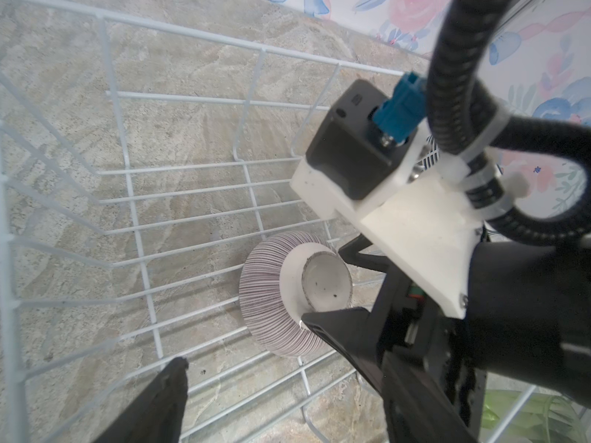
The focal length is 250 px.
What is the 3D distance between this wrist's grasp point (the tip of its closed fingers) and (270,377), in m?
0.17

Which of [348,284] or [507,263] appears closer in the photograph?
[507,263]

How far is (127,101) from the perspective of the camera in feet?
0.82

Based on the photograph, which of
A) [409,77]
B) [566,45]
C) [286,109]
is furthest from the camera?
[566,45]

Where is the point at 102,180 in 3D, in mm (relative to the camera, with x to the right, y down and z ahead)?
(-177, -35, 217)

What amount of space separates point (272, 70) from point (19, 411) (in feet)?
1.31

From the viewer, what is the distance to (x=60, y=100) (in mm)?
220

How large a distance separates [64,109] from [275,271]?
0.24 meters

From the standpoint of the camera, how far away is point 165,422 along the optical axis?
73mm

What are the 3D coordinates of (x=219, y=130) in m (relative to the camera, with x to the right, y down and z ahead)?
(-0.091, -0.101, 0.293)

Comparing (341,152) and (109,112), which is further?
(109,112)

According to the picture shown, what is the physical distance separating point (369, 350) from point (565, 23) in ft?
2.65

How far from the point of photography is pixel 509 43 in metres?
0.63

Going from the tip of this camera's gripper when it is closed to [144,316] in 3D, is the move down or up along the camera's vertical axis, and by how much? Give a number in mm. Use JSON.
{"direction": "down", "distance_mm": 23}

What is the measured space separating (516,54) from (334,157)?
2.609 ft

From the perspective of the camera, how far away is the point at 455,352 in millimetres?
115

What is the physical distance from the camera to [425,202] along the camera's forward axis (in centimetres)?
11.2

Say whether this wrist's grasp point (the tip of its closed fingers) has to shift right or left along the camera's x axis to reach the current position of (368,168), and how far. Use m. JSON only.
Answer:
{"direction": "right", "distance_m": 0.034}

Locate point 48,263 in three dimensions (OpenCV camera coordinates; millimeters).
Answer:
(-194, 31, 182)

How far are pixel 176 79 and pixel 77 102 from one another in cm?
10.3

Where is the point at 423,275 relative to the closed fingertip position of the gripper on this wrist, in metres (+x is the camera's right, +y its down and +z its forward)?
(0.060, -0.032, 0.013)

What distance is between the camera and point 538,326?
97 mm

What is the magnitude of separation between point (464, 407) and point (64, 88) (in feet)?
1.22

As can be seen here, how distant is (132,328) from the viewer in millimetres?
196

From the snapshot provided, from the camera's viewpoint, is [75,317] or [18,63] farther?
[18,63]

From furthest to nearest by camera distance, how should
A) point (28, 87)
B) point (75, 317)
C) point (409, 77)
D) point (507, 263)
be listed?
point (28, 87)
point (75, 317)
point (507, 263)
point (409, 77)

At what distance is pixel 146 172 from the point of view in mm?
237
